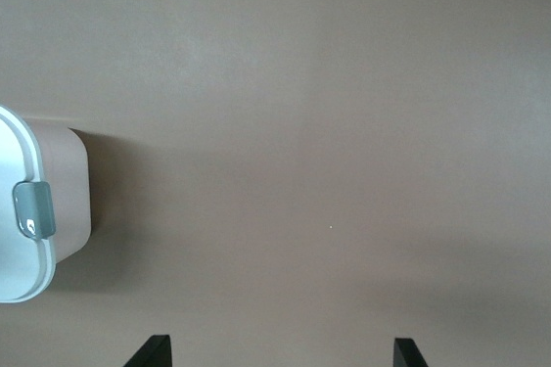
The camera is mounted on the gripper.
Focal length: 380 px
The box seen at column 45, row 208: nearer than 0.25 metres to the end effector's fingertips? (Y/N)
N
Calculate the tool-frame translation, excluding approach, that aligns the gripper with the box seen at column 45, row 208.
left by 0.301 metres, then up by 0.028 metres
